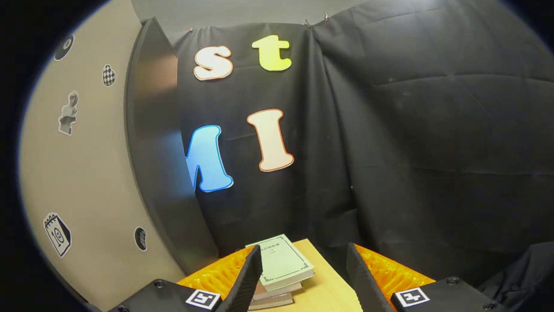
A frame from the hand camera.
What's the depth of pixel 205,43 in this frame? 77.7cm.
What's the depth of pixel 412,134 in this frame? 54.4cm.
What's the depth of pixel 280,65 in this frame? 91.3cm.
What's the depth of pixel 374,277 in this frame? 7.8cm.
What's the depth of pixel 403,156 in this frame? 58.1cm.
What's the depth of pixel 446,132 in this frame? 43.3cm.
